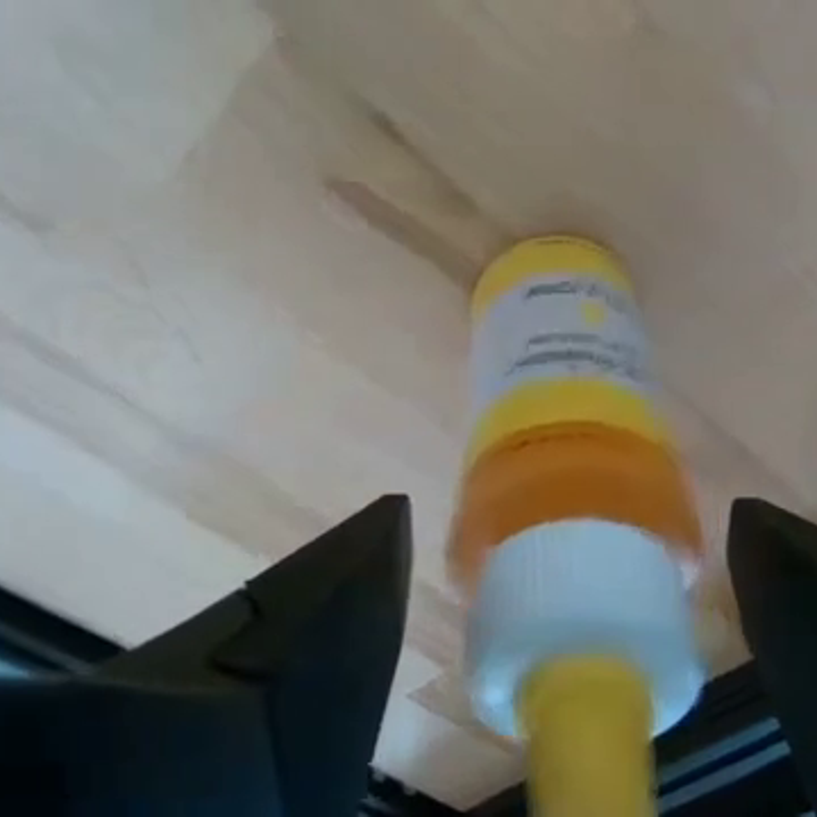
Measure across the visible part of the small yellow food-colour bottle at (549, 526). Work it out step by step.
Real span ≈ 3.2 cm
Edges: (452, 528), (697, 524)
Span in pixels = √((697 - 452)² + (528 - 524)²) = 245 px
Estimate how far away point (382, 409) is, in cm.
18.0
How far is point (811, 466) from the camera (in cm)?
18.7
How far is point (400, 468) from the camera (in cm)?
19.0
